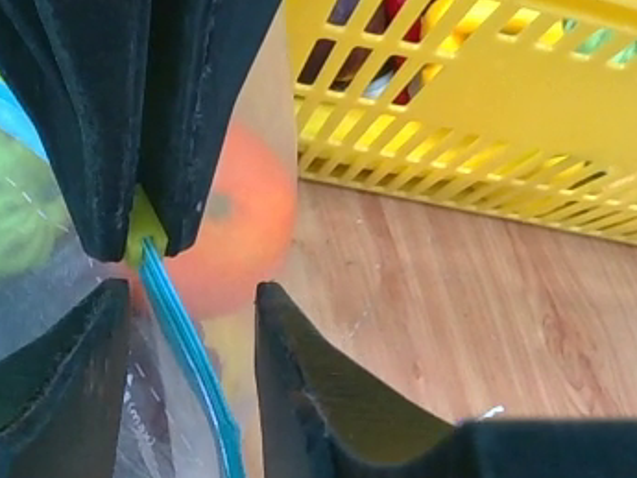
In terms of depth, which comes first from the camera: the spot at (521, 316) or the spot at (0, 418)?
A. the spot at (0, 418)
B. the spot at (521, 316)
A

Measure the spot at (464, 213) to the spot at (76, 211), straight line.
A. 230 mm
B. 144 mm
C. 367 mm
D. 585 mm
C

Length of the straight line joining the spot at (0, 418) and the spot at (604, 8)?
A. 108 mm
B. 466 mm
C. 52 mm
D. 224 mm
D

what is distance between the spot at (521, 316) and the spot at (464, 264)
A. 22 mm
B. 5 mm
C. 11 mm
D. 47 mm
D

